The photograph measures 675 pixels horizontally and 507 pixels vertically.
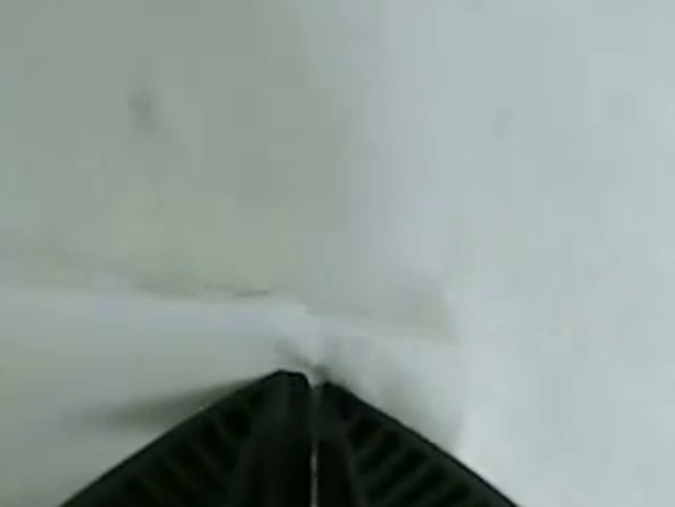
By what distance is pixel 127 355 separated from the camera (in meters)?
0.131

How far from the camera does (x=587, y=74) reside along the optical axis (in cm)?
12.2

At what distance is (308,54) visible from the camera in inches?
4.85

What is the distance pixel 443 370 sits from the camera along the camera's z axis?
130mm

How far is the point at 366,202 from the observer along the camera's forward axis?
126 mm

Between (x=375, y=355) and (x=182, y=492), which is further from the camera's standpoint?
(x=375, y=355)

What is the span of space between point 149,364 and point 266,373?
0.60 inches

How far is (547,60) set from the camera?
0.122 meters

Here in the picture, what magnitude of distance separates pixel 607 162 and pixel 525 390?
31mm

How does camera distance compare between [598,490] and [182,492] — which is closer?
[182,492]

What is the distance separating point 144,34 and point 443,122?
38 mm

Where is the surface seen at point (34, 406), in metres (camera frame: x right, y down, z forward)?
(-0.040, 0.020, 0.133)

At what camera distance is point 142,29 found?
124 mm

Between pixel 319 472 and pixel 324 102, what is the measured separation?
45mm

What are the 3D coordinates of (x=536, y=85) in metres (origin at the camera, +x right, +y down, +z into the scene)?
(0.025, -0.021, 0.123)

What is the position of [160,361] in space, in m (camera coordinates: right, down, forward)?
(-0.023, 0.014, 0.131)

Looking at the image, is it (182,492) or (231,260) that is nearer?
(182,492)

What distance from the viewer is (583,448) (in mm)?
131

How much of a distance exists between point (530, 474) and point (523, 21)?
59mm

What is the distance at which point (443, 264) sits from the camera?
0.127 metres

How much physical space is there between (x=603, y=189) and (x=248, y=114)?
0.149 feet
